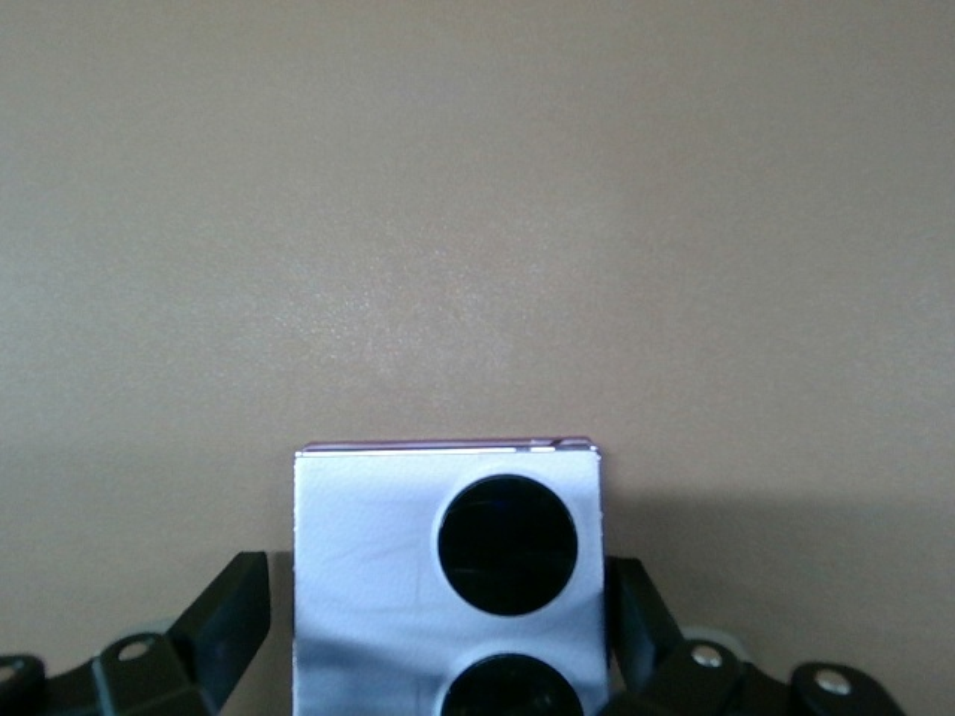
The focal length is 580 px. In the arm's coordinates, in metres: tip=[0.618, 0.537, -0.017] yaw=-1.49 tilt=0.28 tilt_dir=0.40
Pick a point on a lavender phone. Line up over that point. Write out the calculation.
Lavender phone: pixel (381, 582)
Going straight down, the gripper lands at: (443, 570)
Offset right in the image ~ -0.010 m
Offset up in the image ~ 0.003 m
Image right, in the arm's axes = (cos(yaw), sin(yaw)) = (cos(-1.49), sin(-1.49)) = (0.081, -0.997)
Image up, in the arm's axes = (-sin(yaw), cos(yaw)) = (0.997, 0.081)
Move = offset right * image right + offset up * image up = -0.010 * (0.081, -0.997) + 0.003 * (0.997, 0.081) = (0.002, 0.010) m
Goal = tip + move = (0.618, 0.537) + (0.002, 0.010) = (0.620, 0.547) m
Length of the move = sqrt(0.002**2 + 0.010**2) = 0.010 m
Lined up before moving (within 0.02 m)? 0.010 < 0.02, so yes
